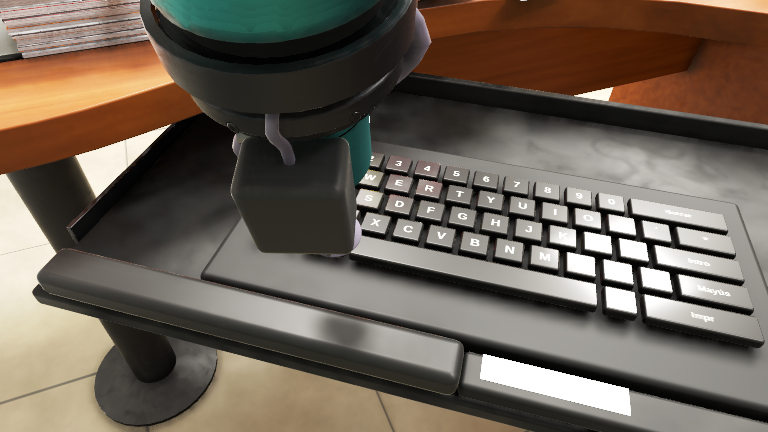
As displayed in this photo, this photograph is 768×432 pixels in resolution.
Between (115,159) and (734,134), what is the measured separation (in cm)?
146.6

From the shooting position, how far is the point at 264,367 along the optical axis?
0.97 metres

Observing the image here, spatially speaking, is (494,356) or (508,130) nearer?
(494,356)

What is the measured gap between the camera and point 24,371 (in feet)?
3.13

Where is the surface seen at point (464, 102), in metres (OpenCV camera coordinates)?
(0.068, -0.096, 0.424)

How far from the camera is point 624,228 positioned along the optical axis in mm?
289

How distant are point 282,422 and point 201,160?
0.68 m

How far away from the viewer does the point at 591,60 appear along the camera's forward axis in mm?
1060

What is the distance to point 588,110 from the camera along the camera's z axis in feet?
1.31

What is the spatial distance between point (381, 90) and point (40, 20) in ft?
0.82

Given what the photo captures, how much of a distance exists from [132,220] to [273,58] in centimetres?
24.2

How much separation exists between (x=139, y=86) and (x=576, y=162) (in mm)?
291

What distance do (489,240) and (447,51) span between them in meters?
0.70

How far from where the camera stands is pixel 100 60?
0.29 m

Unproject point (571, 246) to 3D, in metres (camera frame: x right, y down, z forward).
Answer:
(0.104, 0.017, 0.278)

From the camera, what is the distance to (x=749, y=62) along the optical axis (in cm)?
107.0

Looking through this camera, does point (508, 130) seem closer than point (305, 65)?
No

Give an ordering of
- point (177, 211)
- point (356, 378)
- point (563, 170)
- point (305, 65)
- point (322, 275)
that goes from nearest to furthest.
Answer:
1. point (305, 65)
2. point (356, 378)
3. point (322, 275)
4. point (177, 211)
5. point (563, 170)

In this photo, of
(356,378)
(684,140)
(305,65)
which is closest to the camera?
(305,65)

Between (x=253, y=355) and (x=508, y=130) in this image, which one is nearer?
(x=253, y=355)

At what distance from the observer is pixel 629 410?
221 millimetres

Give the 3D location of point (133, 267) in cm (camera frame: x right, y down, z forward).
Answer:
(-13.2, 2.7, 26.6)

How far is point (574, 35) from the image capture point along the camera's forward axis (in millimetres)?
995
